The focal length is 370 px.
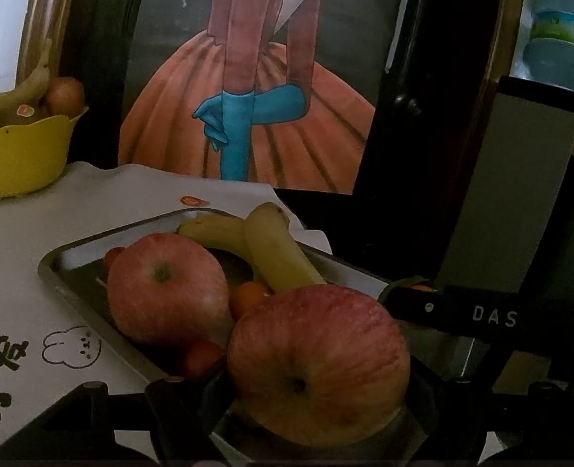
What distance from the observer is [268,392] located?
0.12m

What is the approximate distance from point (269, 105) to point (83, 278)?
666 mm

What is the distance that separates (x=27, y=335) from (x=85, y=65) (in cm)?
68.0

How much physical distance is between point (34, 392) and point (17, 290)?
0.374 ft

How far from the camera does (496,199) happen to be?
2.302 ft

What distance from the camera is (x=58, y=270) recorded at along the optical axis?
260mm

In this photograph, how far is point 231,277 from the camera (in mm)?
310

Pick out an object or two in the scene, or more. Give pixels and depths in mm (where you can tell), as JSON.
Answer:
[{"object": "yellow scallop-rimmed plastic bowl", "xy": [5, 159]}, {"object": "grey brushed-metal rectangular tray", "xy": [65, 261], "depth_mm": 270}, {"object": "yellow curved bananas", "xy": [277, 253], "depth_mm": 251}, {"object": "red-streaked round apple", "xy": [319, 368], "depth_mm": 109}]

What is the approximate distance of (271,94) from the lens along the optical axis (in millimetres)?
824

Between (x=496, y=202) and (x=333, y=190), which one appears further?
(x=333, y=190)

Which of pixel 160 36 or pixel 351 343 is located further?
pixel 160 36

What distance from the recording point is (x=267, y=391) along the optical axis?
11.8 centimetres

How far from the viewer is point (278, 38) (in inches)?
30.33

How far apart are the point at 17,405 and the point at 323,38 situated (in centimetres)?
88.5

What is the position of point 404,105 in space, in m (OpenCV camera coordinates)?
(0.307, -0.352, 0.931)

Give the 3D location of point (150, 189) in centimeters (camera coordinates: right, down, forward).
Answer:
(-18.7, -6.3, 48.7)

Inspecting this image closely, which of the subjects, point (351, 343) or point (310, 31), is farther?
point (310, 31)

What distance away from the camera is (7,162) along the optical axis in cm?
33.9
